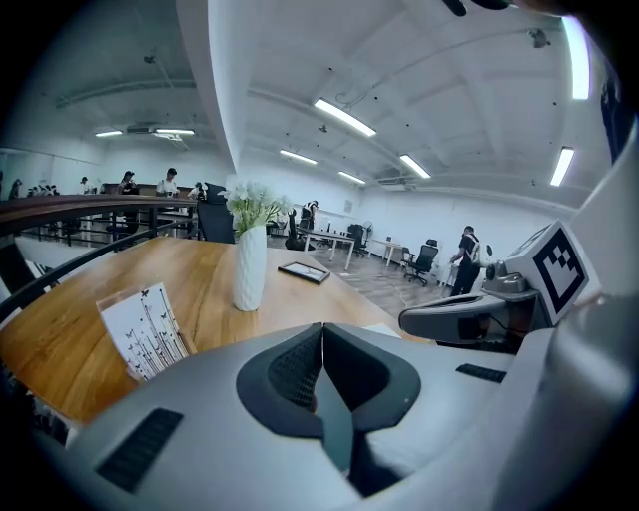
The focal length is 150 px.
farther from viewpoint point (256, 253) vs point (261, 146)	Point (261, 146).
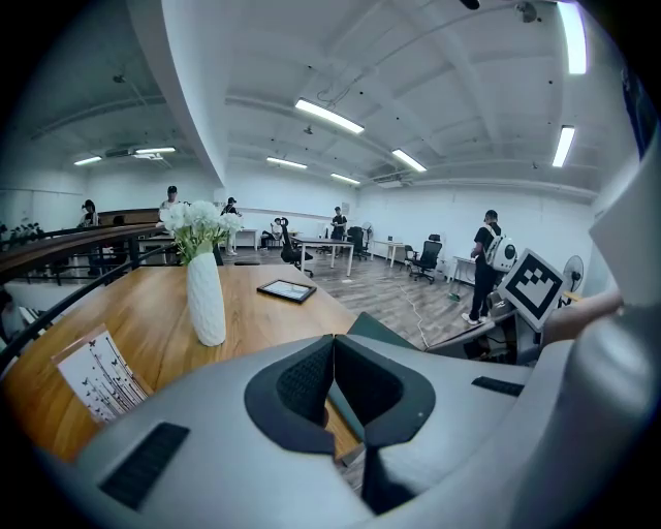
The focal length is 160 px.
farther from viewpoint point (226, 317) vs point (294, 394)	Point (226, 317).
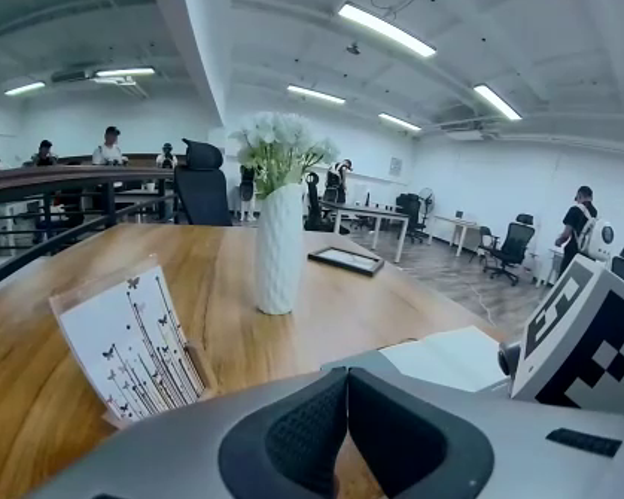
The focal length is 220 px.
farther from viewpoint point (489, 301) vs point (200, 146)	Point (489, 301).
